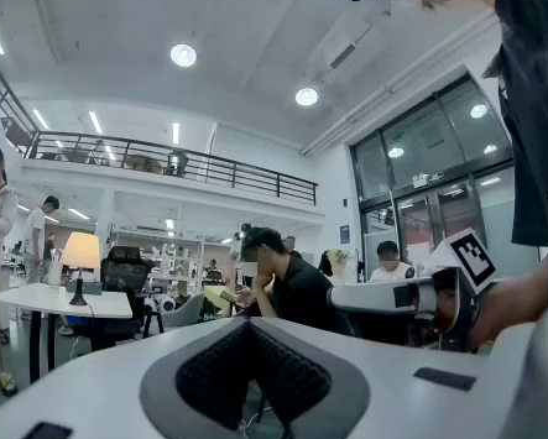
Looking from the camera, how much further away is the lit cream-shaded table lamp at (82, 255) than the spot at (346, 345) (meters)?
Answer:
The gap is 0.52 m.
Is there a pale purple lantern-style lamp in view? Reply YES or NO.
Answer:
NO
